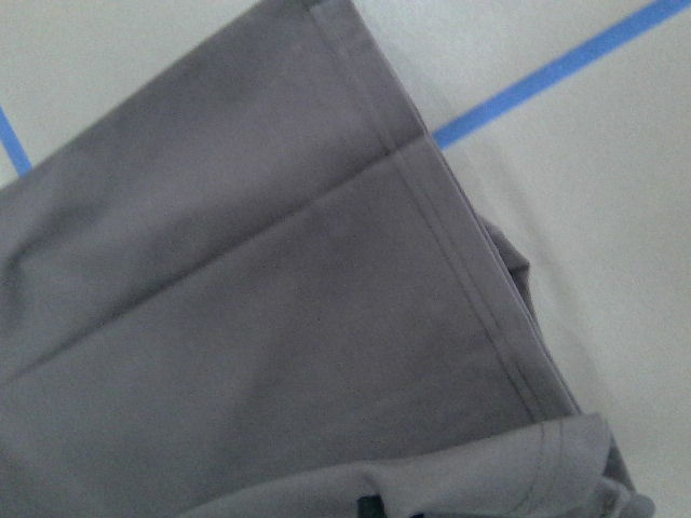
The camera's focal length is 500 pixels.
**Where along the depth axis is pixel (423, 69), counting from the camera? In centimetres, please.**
24

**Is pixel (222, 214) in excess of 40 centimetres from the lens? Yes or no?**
no

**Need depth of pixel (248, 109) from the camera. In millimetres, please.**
258

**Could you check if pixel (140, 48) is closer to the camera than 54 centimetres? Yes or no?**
yes

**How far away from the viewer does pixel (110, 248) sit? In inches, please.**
11

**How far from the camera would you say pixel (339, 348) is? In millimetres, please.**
255

